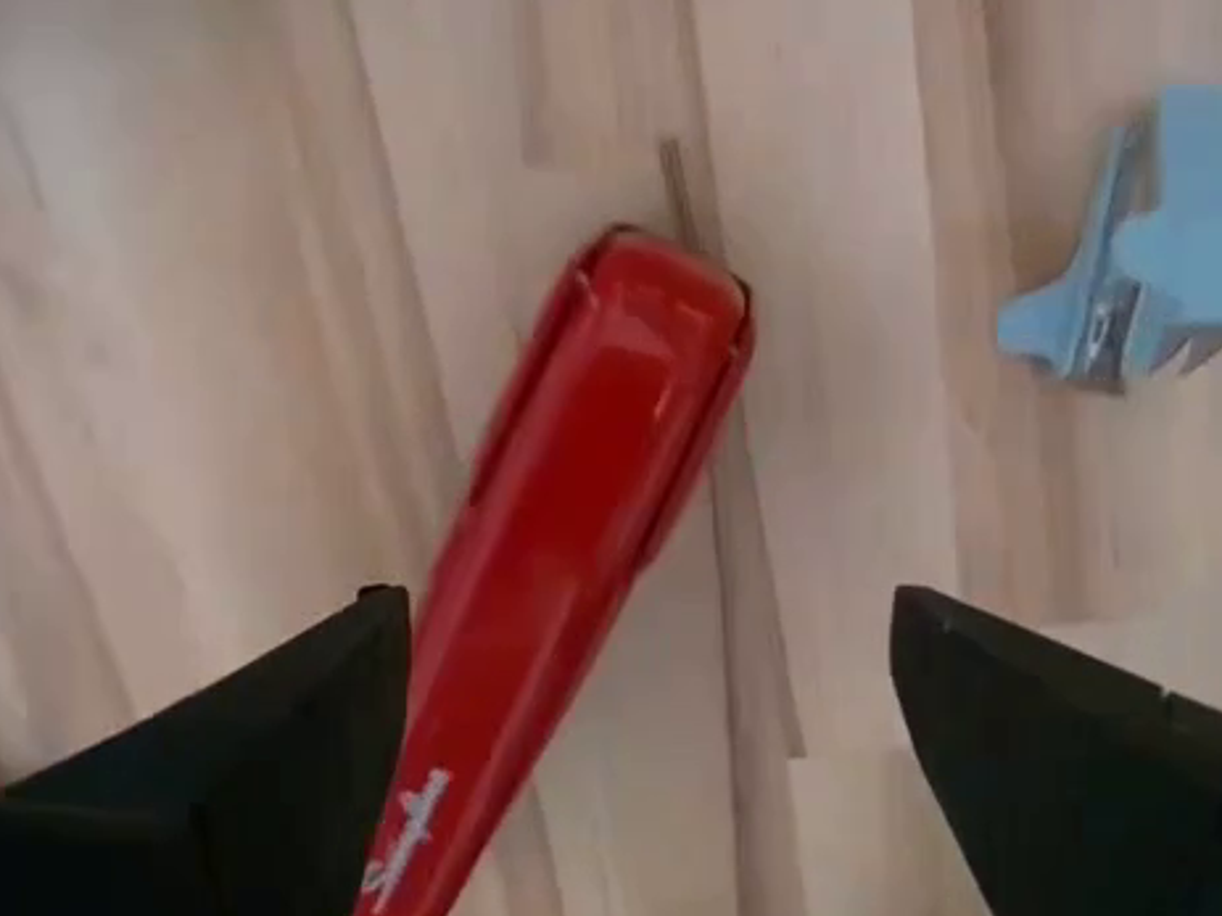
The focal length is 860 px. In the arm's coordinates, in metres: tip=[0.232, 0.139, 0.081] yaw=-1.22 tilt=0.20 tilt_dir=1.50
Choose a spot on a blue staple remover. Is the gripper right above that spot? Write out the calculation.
Blue staple remover: pixel (1170, 252)
Going straight down, the gripper lands at: (692, 501)
Offset right in the image ≈ 0.095 m
Offset up in the image ≈ 0.047 m
Image right, in the arm's axes = (cos(yaw), sin(yaw)) = (cos(-1.22), sin(-1.22)) = (0.344, -0.939)
Image up, in the arm's axes = (-sin(yaw), cos(yaw)) = (0.939, 0.344)
Move = offset right · image right + offset up · image up = 0.095 · (0.344, -0.939) + 0.047 · (0.939, 0.344) = (0.077, -0.073) m
Target = tip + move = (0.232, 0.139) + (0.077, -0.073) = (0.309, 0.066) m
Length of the move = √(0.077² + (-0.073)²) = 0.106 m
Lined up (within 0.02 m)? 0.106 ≥ 0.02, so no
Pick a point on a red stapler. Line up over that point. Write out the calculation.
Red stapler: pixel (555, 539)
Going straight down, the gripper lands at: (692, 501)
Offset right in the image ≈ -0.025 m
Offset up in the image ≈ -0.007 m
Image right, in the arm's axes = (cos(yaw), sin(yaw)) = (cos(-1.22), sin(-1.22)) = (0.344, -0.939)
Image up, in the arm's axes = (-sin(yaw), cos(yaw)) = (0.939, 0.344)
Move = offset right · image right + offset up · image up = -0.025 · (0.344, -0.939) + (-0.007) · (0.939, 0.344) = (-0.015, 0.021) m
Target = tip + move = (0.232, 0.139) + (-0.015, 0.021) = (0.217, 0.160) m
Length of the move = √((-0.015)² + 0.021²) = 0.026 m
Lined up before the move (within 0.02 m)? 0.026 ≥ 0.02, so no
